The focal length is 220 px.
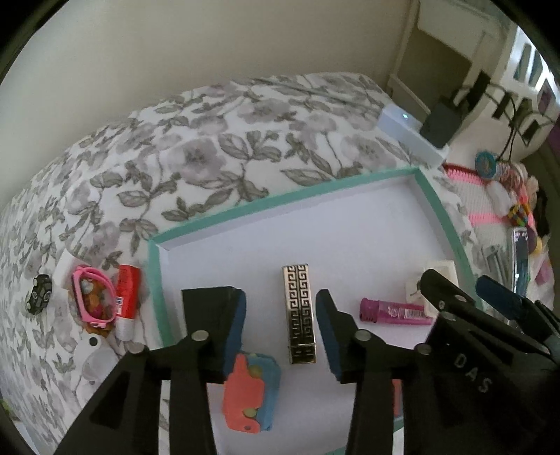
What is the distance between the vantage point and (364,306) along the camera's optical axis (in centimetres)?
16.5

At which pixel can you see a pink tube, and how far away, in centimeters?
[396, 311], 16.1 centimeters

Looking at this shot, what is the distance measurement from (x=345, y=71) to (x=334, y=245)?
43.3 cm

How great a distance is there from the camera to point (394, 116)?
0.239m

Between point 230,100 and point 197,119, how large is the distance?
0.063 meters

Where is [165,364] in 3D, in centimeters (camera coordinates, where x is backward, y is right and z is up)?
(-6.3, -4.3, -4.6)

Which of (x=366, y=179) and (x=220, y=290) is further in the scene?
(x=366, y=179)

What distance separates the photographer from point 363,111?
10.96 inches

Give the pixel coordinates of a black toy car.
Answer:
(39,292)

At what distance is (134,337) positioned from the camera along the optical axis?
163 millimetres

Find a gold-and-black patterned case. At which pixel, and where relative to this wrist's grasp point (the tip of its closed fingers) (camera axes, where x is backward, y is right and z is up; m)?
[299, 313], offset (-0.028, 0.016, -0.021)

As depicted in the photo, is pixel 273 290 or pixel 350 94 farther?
pixel 350 94

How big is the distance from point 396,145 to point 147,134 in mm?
375

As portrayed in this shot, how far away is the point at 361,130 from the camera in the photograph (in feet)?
0.847

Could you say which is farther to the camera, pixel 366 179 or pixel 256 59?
pixel 256 59

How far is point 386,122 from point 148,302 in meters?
0.373

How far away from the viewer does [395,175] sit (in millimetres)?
204

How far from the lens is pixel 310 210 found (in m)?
0.207

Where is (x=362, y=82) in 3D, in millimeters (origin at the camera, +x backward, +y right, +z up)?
(-319, 164, 314)

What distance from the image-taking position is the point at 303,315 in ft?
0.519

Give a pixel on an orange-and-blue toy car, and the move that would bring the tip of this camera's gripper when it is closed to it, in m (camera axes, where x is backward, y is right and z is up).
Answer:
[250, 396], offset (0.002, -0.021, -0.081)

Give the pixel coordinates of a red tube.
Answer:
[125,297]
